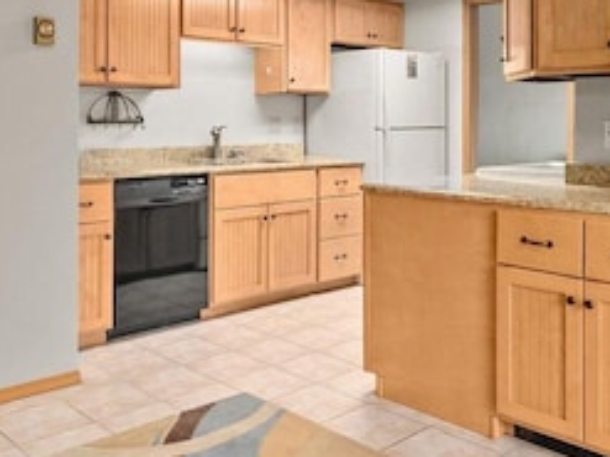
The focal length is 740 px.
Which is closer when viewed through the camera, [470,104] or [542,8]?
[542,8]

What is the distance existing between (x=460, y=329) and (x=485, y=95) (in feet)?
13.9

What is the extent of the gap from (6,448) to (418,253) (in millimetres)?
1699

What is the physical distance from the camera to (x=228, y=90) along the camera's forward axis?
510cm

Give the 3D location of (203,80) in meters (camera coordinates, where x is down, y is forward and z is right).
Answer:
(-1.02, 4.95, -0.69)

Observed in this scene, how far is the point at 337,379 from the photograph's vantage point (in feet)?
11.5

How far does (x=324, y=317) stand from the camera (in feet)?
15.0

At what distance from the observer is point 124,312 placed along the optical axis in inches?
163

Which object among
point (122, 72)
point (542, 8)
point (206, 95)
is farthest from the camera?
point (206, 95)

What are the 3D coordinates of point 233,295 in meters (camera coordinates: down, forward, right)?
(0.38, 4.59, -0.44)

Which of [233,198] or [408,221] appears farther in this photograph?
[233,198]

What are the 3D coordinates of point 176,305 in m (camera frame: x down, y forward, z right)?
(0.41, 4.35, -0.74)

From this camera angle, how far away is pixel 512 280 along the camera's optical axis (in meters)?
2.72

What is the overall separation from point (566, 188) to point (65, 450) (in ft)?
7.01

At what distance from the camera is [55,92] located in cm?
321

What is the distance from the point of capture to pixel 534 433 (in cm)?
291

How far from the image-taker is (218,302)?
14.8 ft

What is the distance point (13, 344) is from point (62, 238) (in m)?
0.48

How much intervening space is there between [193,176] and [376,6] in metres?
2.22

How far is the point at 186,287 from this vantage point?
4.37 metres

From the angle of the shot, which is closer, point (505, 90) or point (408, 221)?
point (408, 221)

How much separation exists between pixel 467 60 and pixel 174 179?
2.59 metres

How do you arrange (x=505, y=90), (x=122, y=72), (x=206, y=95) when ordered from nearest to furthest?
(x=122, y=72) < (x=206, y=95) < (x=505, y=90)
